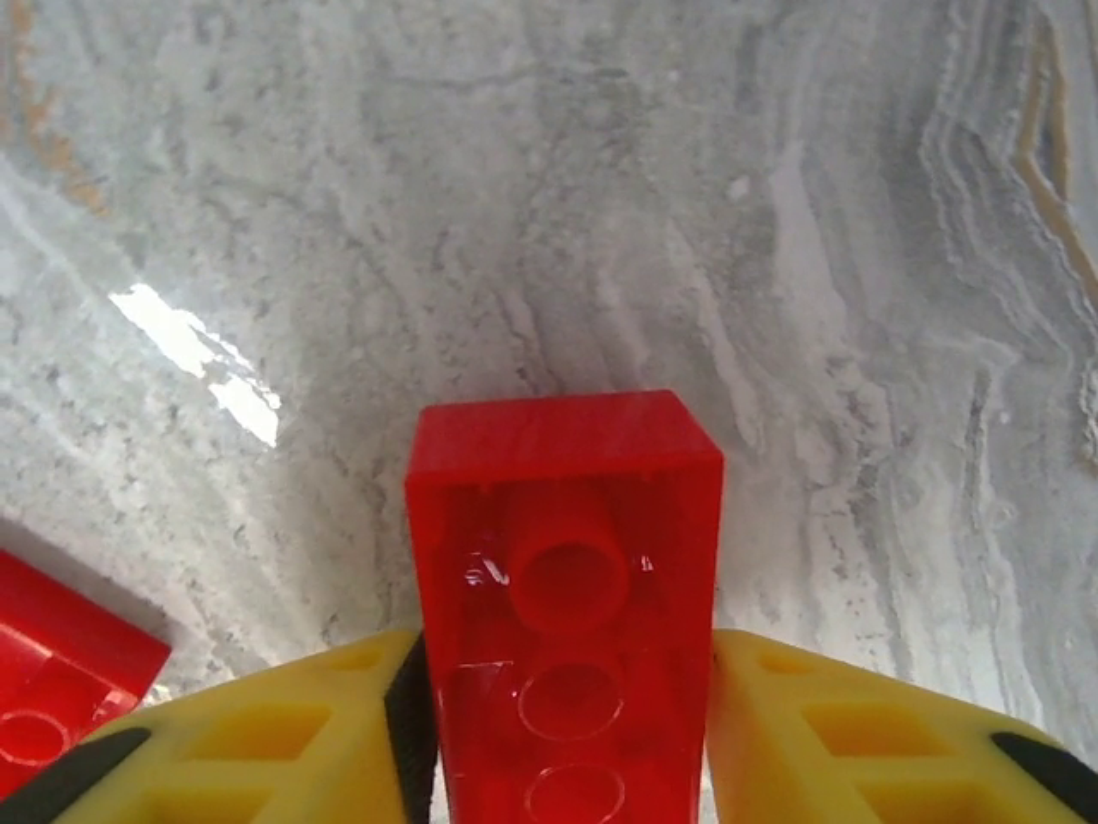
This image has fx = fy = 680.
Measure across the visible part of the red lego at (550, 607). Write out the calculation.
Actual size ≈ 3.2 cm
Edges: (422, 607), (712, 607)
Size in pixels = 712 - 422 = 290 px
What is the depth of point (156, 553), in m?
0.090
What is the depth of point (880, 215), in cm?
8.3
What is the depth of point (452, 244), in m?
0.079
